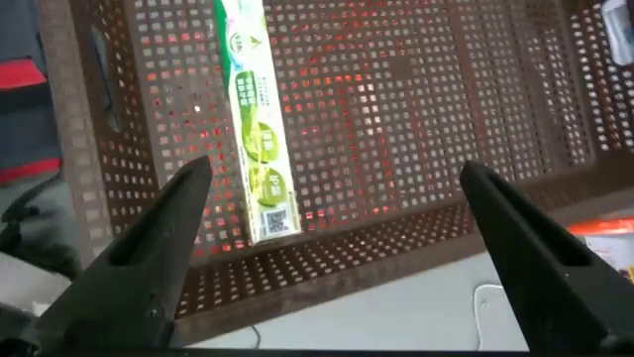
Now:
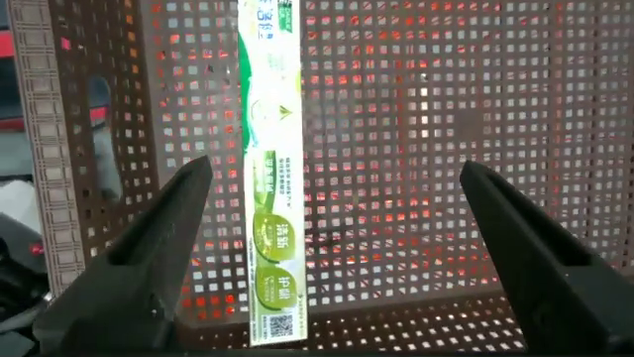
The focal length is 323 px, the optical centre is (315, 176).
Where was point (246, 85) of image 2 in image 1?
[223, 25]
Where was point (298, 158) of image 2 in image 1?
[272, 78]
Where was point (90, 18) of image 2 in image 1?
out of view
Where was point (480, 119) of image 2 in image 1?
[408, 64]
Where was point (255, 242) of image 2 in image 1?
[245, 147]
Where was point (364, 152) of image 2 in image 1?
[322, 94]
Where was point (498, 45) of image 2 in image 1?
[409, 9]
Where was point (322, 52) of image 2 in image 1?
[276, 18]
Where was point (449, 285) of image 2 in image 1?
[414, 201]
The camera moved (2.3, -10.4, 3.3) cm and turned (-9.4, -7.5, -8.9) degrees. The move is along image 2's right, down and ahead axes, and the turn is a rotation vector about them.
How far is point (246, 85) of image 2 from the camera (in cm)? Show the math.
In image 1: (223, 25)
Lens distortion: small
Corrected for the turn = (223, 25) rotated by (9.4, 7.5, 8.9) degrees = (291, -51)
Parallax in y = -51 - 85 = -136 px
Pixels from centre = -51 - 176 = -227 px
Depth = (focal length * move down - pixels from centre * move ahead) / parallax = (323 * (-10.4) - (-227) * 3.3) / (-136) = (-3359.2 - (-749.1)) / (-136) = -2610.1 / (-136) = 19.2 cm
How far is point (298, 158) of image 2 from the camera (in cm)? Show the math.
In image 1: (272, 78)
Lens distortion: small
Corrected for the turn = (272, 78) rotated by (9.4, 7.5, 8.9) degrees = (334, 15)
Parallax in y = 15 - 158 = -143 px
Pixels from centre = 15 - 176 = -161 px
Depth = (focal length * move down - pixels from centre * move ahead) / parallax = (323 * (-10.4) - (-161) * 3.3) / (-143) = (-3359.2 - (-531.3)) / (-143) = -2827.9 / (-143) = 19.8 cm
